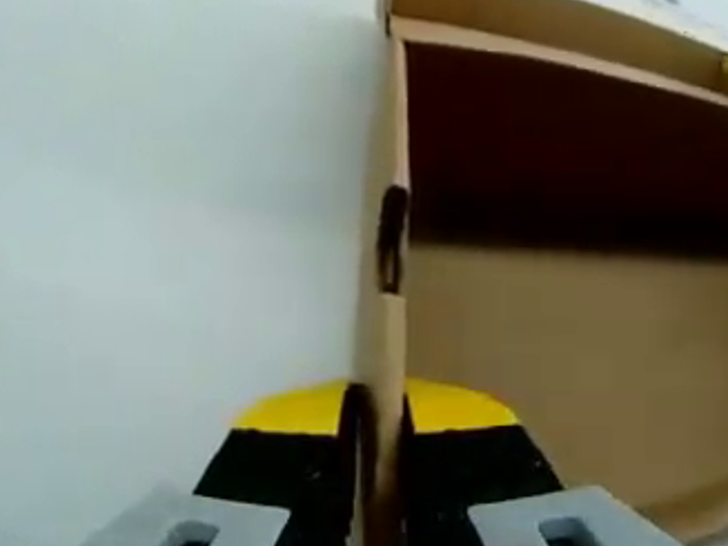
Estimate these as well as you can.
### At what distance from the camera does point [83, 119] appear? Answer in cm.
22.1 cm.

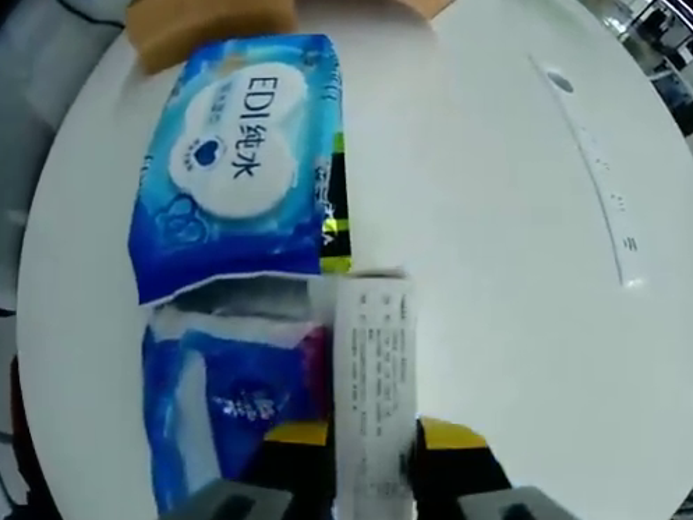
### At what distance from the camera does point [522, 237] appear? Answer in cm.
17.5 cm.

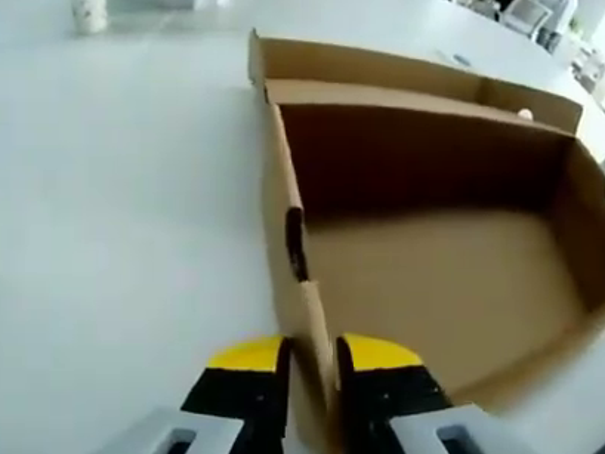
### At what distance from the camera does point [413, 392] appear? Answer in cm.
7.3 cm.

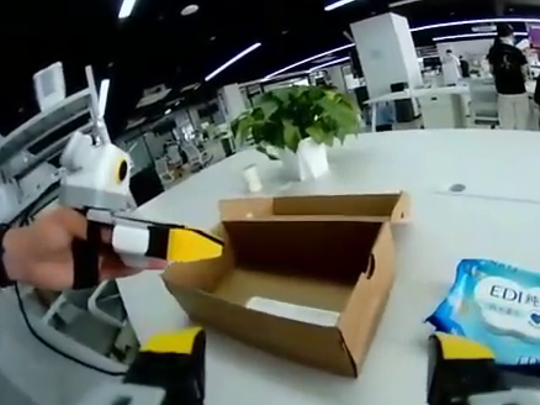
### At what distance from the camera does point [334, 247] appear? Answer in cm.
32.9 cm.

